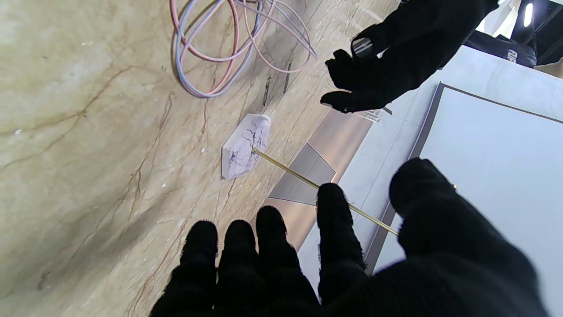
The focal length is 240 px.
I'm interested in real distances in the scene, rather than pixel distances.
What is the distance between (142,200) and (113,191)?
0.034m

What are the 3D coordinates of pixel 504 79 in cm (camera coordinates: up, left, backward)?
(34.2, -96.0, -101.8)

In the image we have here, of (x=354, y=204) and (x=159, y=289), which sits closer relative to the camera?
(x=159, y=289)

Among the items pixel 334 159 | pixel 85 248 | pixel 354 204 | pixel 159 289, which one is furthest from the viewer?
pixel 334 159

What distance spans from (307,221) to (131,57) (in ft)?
1.812

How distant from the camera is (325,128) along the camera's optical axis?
0.761m

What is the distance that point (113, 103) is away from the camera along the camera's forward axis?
0.142m

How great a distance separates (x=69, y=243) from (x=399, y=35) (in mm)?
288

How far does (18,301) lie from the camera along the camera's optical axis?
14.9 cm

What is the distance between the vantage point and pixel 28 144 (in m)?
0.114

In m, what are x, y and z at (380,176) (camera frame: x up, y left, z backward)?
(-0.054, -0.295, -0.712)

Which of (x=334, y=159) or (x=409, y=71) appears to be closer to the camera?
(x=409, y=71)

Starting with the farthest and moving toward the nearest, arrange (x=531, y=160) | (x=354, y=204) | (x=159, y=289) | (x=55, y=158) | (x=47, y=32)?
1. (x=531, y=160)
2. (x=354, y=204)
3. (x=159, y=289)
4. (x=55, y=158)
5. (x=47, y=32)

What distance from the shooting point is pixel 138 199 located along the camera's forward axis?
0.199 m

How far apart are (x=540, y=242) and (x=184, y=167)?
0.943 metres

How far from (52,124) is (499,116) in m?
1.220

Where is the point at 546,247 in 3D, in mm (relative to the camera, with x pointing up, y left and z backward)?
(-246, -733, -645)

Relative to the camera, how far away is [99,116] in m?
0.138

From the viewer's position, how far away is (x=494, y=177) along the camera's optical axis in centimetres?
75.2

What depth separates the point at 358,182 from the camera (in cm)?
69.2

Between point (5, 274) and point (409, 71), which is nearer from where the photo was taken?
point (5, 274)

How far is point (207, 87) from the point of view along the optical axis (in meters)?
0.207

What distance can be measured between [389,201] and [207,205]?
54.0cm
